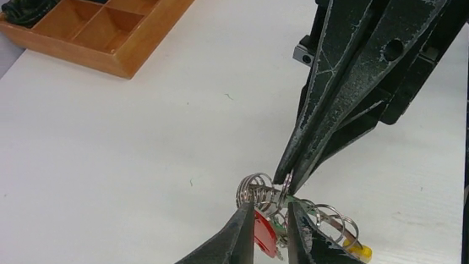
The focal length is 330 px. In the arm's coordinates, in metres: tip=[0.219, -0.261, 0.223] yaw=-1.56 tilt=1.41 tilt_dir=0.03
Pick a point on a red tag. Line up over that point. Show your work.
Red tag: pixel (264, 233)
Going straight down, the gripper lands at: (276, 227)
Offset right in the picture ≈ -0.007 m
Offset up in the picture ≈ -0.002 m
Picture right, in the arm's axes = (cos(yaw), sin(yaw)) = (cos(-1.56), sin(-1.56)) = (0.011, -1.000)
Picture up, in the arm's axes = (-sin(yaw), cos(yaw)) = (1.000, 0.011)
Move = offset right · picture right + offset up · picture up = -0.007 · (0.011, -1.000) + (-0.002) · (1.000, 0.011) = (-0.002, 0.007) m
Goal = tip + move = (0.219, -0.261) + (-0.002, 0.007) = (0.217, -0.254) m
Distance to move = √((-0.002)² + 0.007²) = 0.007 m
Already lined up (within 0.02 m)? 0.007 < 0.02, so yes
